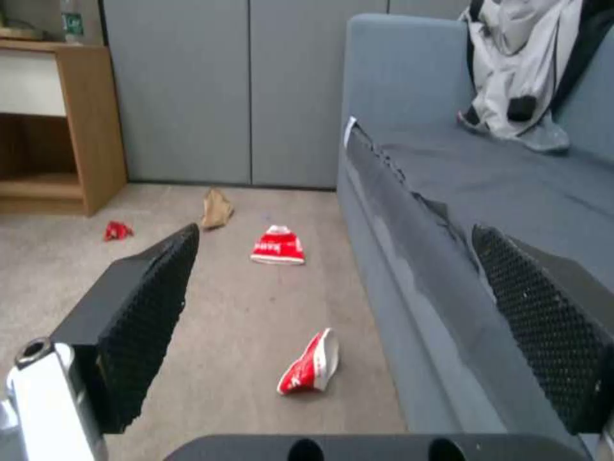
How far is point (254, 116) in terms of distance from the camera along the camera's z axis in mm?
1447

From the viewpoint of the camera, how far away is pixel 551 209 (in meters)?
0.510

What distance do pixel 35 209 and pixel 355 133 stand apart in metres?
1.201

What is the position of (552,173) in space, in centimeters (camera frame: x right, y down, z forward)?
(52.3, -7.7, 67.3)

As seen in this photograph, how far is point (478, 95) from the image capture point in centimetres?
118.5

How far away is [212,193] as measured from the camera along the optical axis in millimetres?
1288

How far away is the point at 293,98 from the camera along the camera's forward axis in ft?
4.713

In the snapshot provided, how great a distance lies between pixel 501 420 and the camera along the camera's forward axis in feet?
1.075

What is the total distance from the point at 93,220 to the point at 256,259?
661mm

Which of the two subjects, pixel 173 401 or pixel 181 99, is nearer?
pixel 173 401

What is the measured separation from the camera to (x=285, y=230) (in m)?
1.036

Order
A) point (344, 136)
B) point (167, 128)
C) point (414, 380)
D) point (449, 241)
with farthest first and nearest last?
point (167, 128) → point (344, 136) → point (414, 380) → point (449, 241)

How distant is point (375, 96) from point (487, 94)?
0.400m

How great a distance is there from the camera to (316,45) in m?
1.377

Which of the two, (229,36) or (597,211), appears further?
(229,36)

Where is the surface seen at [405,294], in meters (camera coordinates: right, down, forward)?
(0.183, 0.103, 0.591)

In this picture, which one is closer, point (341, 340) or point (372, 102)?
point (341, 340)

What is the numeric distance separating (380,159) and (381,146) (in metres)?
0.034

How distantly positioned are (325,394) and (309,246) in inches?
20.62

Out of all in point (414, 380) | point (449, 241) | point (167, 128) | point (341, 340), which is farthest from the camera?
point (167, 128)

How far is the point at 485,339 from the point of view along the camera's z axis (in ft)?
1.170

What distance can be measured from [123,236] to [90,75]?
0.489 meters

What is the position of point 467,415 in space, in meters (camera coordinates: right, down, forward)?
(0.201, 0.185, 0.394)
